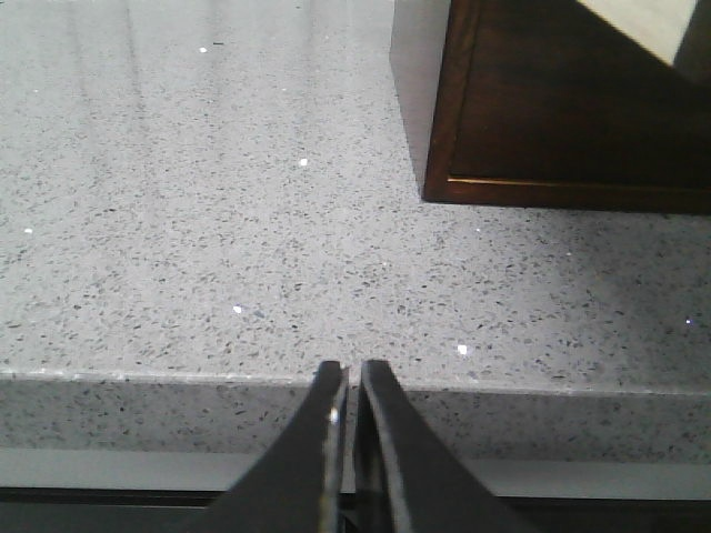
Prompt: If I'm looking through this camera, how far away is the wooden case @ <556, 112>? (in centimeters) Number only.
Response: 25.6

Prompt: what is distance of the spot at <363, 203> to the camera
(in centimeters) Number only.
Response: 28.1

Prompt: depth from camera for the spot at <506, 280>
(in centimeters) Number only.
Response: 23.4

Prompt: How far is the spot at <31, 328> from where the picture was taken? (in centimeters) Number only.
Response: 19.6

